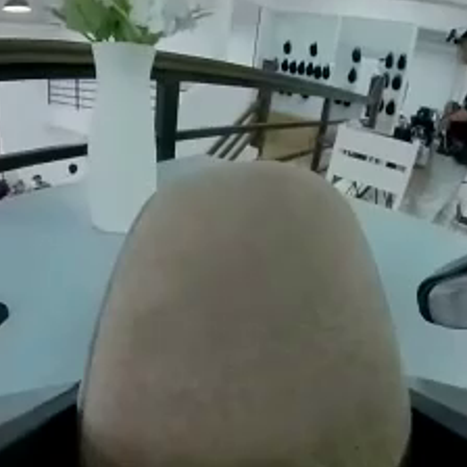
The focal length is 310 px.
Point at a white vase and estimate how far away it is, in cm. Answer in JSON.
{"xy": [119, 182], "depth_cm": 38.5}
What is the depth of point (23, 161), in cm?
58.1
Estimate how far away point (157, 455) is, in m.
0.060
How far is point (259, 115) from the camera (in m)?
3.638
